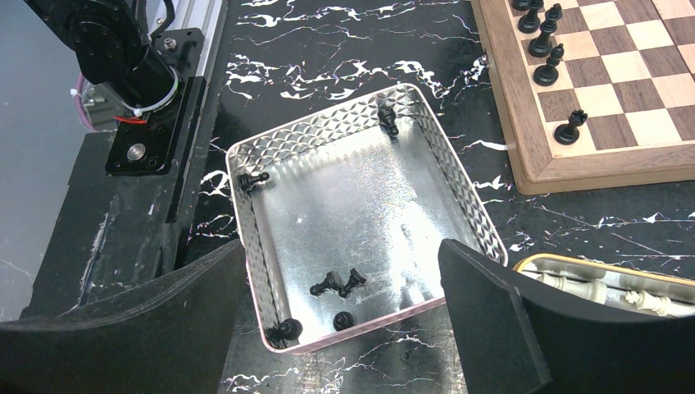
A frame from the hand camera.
> Given the fingertips' 10 cm straight-line range, does the pawn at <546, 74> lie in range? Yes or no?
no
> In the camera image, which side of the metal tin at <368, 194> is the gripper on: left or right?
left
> moving the gripper right: does that increase its distance from the board at <626, 69>? Yes or no?
no
> In the wrist camera image, which vertical direction is the metal tin at <368, 194> from the board at <626, 69>? Reply with down or up.
down
